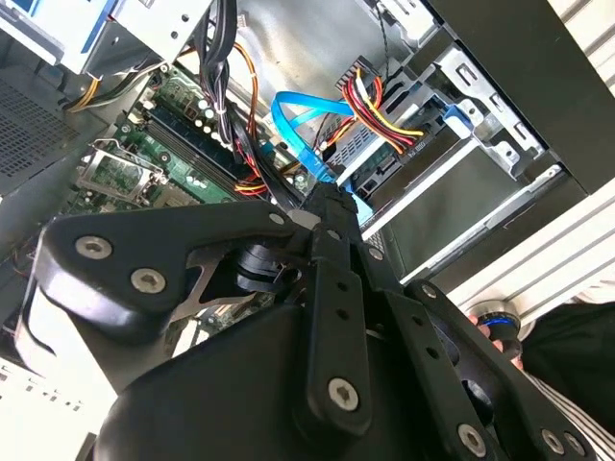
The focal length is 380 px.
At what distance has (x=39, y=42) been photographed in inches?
7.29

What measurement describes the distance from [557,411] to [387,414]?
0.047 meters

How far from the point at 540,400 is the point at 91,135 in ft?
1.224

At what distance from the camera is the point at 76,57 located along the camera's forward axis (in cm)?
19.2

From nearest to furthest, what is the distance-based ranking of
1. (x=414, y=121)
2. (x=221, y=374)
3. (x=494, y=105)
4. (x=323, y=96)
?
(x=221, y=374)
(x=494, y=105)
(x=414, y=121)
(x=323, y=96)

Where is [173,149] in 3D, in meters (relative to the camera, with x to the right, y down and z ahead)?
(-0.126, -0.076, 0.362)

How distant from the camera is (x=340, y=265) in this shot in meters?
0.108

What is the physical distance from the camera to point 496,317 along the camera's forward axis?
471 millimetres

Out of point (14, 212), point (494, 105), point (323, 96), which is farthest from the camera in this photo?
point (323, 96)

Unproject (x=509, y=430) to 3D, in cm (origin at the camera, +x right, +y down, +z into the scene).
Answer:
(4.5, 4.5, 8.4)

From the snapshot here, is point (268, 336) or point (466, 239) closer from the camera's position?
point (268, 336)

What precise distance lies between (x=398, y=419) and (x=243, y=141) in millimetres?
264

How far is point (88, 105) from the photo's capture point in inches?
13.29

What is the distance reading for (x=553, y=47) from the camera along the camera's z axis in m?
0.175

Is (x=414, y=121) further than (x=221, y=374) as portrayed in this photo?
Yes

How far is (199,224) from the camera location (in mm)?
93

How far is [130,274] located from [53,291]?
0.013 metres

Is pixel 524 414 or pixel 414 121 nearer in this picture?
pixel 524 414

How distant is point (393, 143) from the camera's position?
8.60 inches

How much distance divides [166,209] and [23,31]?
16.5 centimetres

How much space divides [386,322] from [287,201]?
0.227 meters

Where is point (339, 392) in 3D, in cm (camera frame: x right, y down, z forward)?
(0.6, 2.8, 6.5)

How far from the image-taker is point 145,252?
0.077m
